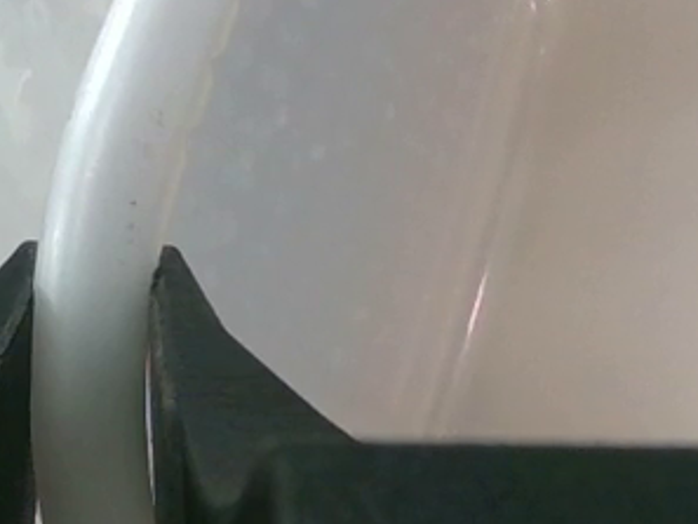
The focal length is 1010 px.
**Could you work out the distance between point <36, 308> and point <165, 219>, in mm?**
20 mm.

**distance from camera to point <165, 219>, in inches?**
5.1 in.

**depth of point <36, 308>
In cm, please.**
12.2 cm.

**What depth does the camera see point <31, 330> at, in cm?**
12.1 cm.

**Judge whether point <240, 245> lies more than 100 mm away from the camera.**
Yes.

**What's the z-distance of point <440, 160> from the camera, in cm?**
30.5 cm.

